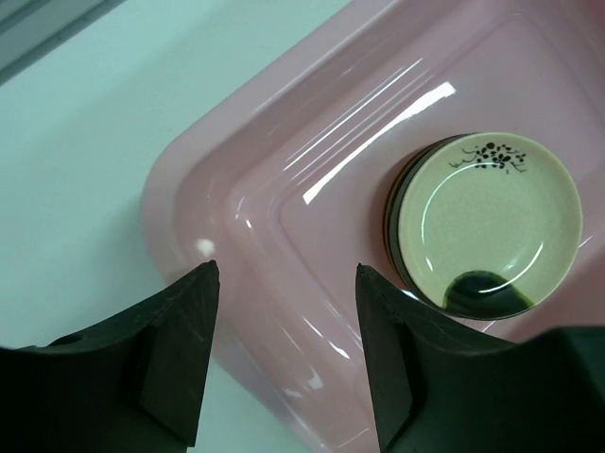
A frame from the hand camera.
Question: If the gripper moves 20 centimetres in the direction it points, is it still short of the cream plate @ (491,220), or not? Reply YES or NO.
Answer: NO

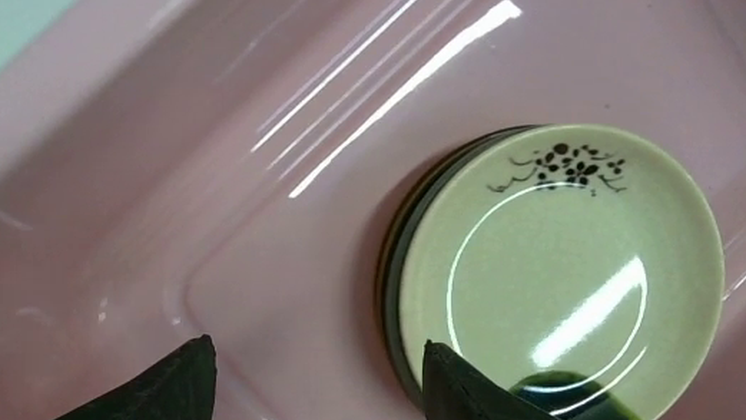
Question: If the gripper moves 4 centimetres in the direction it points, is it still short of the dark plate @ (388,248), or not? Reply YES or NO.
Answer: YES

